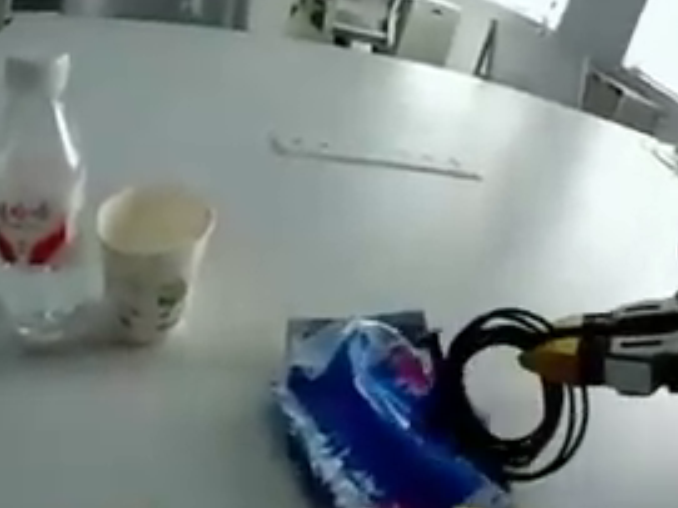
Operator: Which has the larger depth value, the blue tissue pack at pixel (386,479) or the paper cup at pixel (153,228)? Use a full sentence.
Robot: Of the blue tissue pack at pixel (386,479) and the paper cup at pixel (153,228), the more distant from the viewpoint is the paper cup.
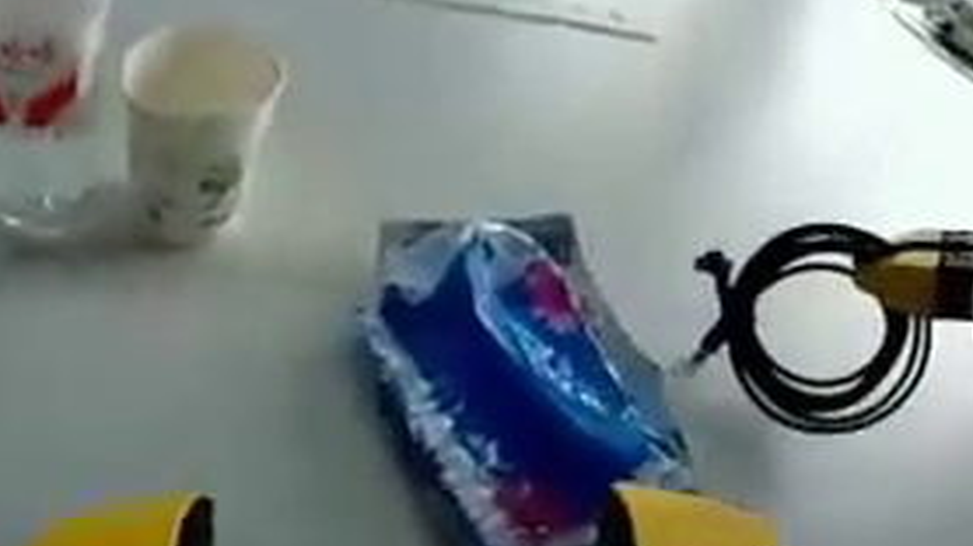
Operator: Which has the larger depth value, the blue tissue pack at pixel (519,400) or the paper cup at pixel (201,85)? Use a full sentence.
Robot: Of the blue tissue pack at pixel (519,400) and the paper cup at pixel (201,85), the more distant from the viewpoint is the paper cup.
